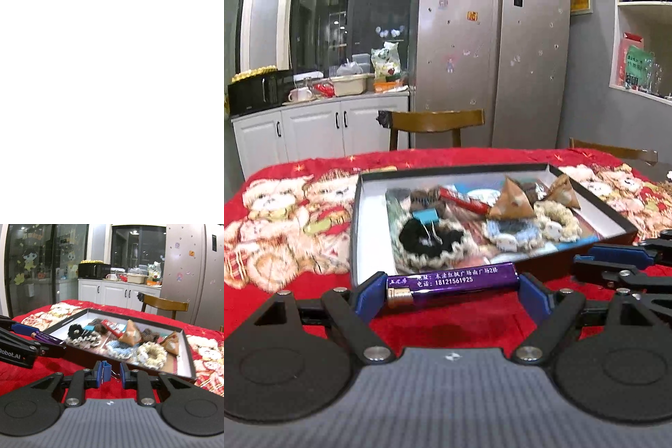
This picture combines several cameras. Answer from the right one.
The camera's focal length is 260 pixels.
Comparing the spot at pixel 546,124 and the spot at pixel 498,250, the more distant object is the spot at pixel 546,124.
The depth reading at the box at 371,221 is thirty-one centimetres.
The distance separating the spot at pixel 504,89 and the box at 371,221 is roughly one hundred thirty-one centimetres.
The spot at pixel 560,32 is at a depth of one hundred thirteen centimetres.
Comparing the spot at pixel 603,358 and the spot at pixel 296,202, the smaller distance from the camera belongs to the spot at pixel 603,358.
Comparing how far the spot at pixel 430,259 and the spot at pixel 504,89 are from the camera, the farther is the spot at pixel 504,89.
